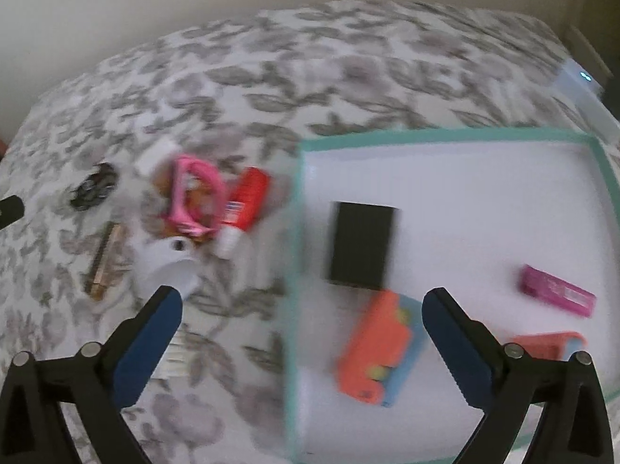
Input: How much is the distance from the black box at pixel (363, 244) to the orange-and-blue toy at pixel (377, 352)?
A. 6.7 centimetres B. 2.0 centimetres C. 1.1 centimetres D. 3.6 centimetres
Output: A
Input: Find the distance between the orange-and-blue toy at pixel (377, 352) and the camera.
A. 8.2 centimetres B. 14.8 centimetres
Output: B
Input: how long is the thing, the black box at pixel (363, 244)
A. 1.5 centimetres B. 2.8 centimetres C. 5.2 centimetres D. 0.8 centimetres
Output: C
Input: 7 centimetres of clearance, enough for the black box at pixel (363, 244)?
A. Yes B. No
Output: A
